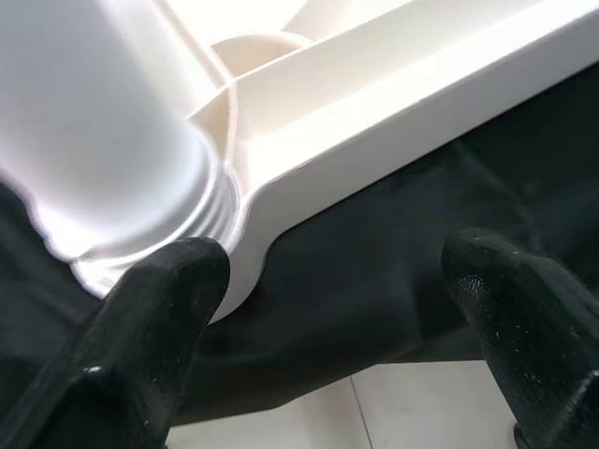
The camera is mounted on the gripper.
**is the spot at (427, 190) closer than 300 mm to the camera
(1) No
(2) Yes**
(2)

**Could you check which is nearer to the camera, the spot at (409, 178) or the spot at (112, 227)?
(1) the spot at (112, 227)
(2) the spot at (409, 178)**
(1)

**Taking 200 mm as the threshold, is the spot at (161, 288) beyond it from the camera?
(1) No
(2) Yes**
(1)

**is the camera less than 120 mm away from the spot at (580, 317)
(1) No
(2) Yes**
(2)

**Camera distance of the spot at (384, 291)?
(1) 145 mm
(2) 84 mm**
(1)

